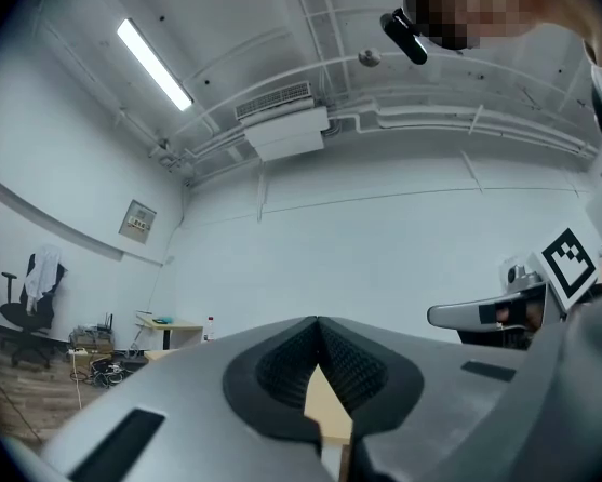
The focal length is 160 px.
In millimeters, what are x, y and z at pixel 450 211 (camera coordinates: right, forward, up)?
(1519, 1269, 302)

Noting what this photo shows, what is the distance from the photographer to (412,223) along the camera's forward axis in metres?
1.385

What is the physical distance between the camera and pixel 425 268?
47.32 inches

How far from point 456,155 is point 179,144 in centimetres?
417.6

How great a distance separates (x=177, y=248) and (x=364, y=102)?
3.437 metres

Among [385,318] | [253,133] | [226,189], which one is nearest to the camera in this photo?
[385,318]

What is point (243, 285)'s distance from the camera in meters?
1.772

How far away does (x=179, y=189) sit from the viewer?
8.898 ft

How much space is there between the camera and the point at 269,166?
2420 mm

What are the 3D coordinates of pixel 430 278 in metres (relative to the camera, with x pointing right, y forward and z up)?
(1.123, 1.157, -0.336)

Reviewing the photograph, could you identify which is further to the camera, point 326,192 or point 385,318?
point 326,192

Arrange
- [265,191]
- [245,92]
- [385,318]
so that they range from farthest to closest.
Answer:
[265,191] > [245,92] > [385,318]

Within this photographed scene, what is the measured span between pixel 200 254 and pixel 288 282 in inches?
58.27

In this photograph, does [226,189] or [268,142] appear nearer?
[268,142]

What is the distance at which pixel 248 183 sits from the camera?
7.954 feet

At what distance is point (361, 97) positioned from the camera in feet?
4.546

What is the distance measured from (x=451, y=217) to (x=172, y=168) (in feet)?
13.716

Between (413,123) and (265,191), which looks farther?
(265,191)

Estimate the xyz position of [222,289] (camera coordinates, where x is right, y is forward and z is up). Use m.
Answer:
(-0.956, 1.860, -0.579)

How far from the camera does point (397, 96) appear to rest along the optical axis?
145.7 cm

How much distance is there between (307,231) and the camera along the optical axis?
174.4 cm

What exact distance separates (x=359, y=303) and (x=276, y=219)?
1.298 metres

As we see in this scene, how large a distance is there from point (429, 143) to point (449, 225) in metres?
1.296
